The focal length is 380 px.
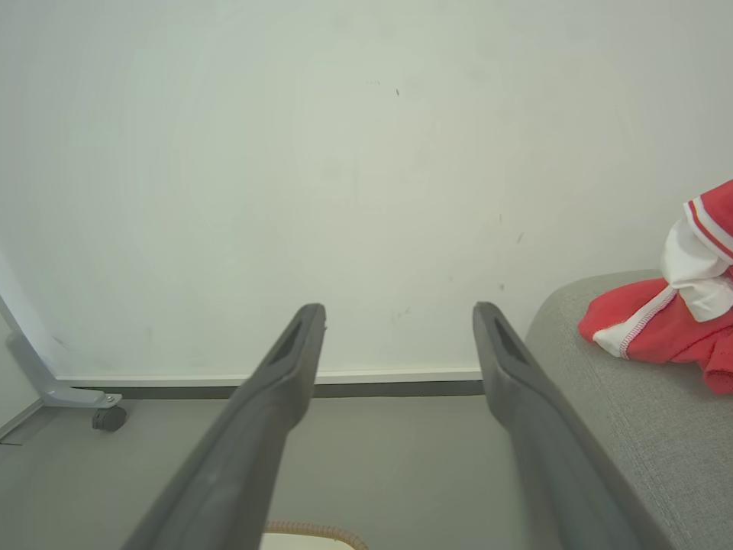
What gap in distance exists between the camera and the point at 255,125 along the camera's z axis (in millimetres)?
634

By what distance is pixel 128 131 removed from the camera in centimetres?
68.3

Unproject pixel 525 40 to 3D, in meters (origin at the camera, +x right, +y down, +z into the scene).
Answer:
(0.217, -0.322, 0.504)

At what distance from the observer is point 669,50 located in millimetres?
463

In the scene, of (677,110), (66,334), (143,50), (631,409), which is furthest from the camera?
(66,334)

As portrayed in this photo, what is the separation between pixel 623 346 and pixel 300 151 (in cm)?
53.9

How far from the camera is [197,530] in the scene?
5.5cm

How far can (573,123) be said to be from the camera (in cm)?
52.6

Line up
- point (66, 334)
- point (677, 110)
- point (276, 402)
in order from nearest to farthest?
point (276, 402), point (677, 110), point (66, 334)

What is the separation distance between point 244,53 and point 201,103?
0.11 meters

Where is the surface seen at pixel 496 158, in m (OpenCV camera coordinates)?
(0.201, -0.181, 0.569)

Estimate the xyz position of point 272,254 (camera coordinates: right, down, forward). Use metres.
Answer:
(-0.172, -0.037, 0.719)

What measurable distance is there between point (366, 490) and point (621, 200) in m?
0.64

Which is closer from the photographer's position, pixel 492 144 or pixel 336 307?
pixel 492 144

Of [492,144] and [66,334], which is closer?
[492,144]

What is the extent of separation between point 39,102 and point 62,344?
535 mm

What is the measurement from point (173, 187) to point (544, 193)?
63.6 centimetres

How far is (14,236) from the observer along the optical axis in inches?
32.38

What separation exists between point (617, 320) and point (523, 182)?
1.017 ft

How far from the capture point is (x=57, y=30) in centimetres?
63.7

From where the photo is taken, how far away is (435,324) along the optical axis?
0.71 metres

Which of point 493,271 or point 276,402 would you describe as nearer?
point 276,402

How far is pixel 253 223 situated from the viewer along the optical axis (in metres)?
0.70
